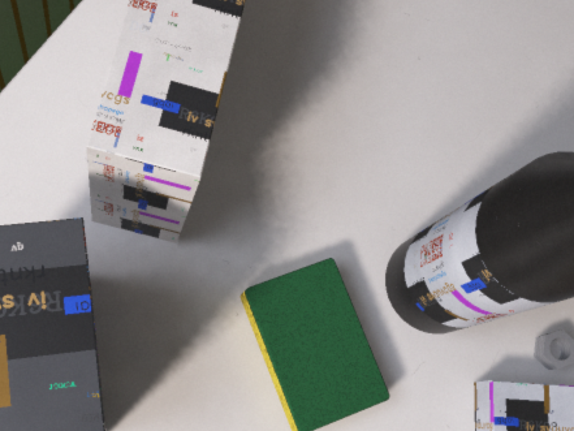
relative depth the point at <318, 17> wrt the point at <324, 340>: 94 mm.
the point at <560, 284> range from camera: 416 mm.
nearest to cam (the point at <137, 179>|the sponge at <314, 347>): The point at <137, 179>.
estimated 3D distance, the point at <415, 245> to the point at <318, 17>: 210 mm.
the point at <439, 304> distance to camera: 527 mm.
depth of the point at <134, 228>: 554 mm.
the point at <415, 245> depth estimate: 550 mm.
